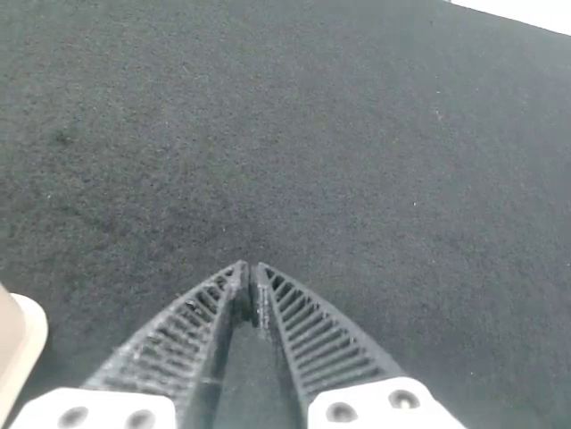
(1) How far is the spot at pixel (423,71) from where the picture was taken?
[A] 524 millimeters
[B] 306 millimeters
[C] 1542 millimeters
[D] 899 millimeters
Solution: B
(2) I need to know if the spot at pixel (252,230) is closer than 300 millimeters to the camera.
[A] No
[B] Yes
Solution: B
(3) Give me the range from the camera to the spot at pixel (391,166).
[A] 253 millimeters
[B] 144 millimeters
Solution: A
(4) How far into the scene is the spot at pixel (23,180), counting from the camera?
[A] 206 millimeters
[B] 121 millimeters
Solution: A
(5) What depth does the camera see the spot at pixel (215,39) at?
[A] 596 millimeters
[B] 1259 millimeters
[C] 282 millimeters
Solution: C
